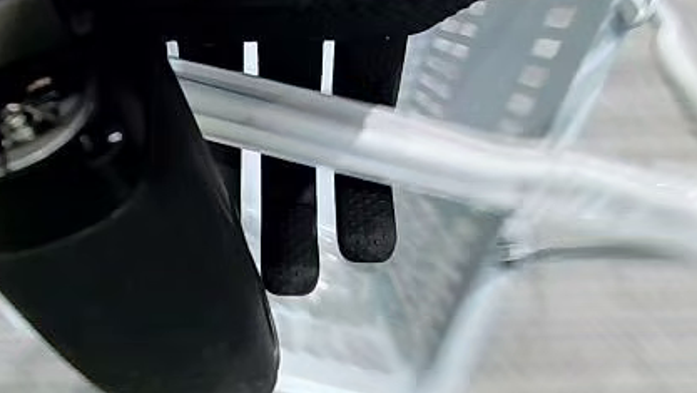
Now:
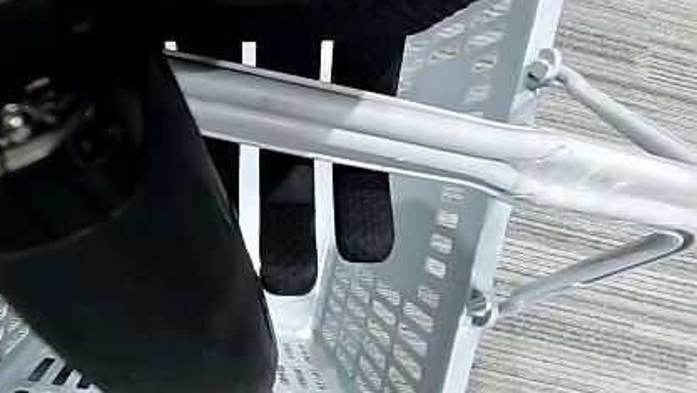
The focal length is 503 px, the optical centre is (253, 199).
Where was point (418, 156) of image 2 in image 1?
moved
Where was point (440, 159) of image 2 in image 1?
moved
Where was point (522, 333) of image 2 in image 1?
hidden
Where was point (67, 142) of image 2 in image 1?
on the gripper
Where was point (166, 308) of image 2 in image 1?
on the gripper
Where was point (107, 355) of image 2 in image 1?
on the gripper
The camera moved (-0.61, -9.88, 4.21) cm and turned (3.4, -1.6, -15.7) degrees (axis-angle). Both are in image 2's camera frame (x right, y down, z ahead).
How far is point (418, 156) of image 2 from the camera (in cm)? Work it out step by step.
In image 1: it moved, so can't triangulate
Depth ≈ 10.9 cm
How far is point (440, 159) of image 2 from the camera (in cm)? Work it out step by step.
In image 1: it moved, so can't triangulate
Depth ≈ 11.0 cm
